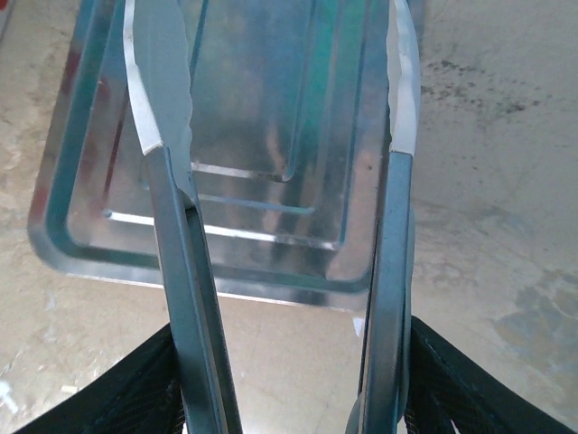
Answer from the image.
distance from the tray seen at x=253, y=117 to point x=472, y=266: 7.9 inches.
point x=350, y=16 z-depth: 11.3 inches.
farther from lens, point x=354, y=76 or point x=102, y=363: Point x=354, y=76.
